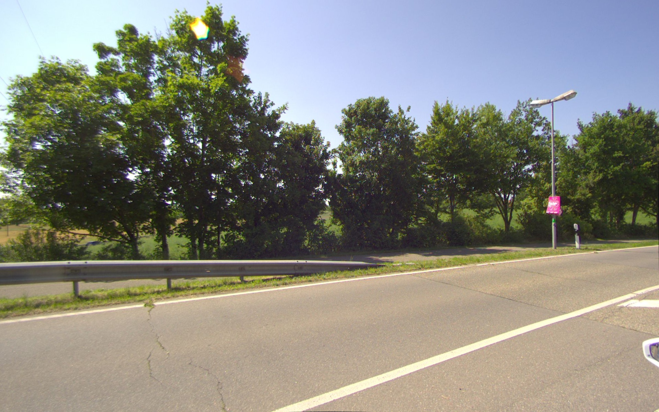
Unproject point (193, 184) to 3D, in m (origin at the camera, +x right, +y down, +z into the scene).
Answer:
(-5.03, -0.85, 12.27)

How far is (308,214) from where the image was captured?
48.3 feet

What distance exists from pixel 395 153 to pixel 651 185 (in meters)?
25.9

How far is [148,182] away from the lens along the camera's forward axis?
11.9 meters

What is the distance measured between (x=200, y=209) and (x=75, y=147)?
14.8 ft

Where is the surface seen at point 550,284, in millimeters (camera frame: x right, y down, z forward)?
(4472, 1497, 6921)

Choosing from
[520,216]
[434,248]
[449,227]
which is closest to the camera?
[434,248]

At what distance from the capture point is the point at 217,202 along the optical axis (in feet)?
41.6

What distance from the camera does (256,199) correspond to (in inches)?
539

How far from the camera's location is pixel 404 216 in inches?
688

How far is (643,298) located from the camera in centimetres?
592

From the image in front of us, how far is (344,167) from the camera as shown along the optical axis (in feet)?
54.2

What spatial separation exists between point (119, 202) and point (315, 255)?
6.98 meters

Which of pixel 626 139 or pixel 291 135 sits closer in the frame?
pixel 291 135

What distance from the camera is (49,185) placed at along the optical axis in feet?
34.7

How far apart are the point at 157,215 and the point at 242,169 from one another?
147 inches

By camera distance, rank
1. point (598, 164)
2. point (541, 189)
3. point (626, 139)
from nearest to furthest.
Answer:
1. point (541, 189)
2. point (598, 164)
3. point (626, 139)

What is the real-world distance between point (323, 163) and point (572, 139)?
27.0 m

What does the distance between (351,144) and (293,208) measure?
12.6 ft

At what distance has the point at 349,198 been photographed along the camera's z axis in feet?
52.1

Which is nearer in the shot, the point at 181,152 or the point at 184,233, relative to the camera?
the point at 181,152

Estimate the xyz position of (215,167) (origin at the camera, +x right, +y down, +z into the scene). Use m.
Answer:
(-4.18, -1.40, 12.11)

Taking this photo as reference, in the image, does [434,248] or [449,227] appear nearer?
[434,248]
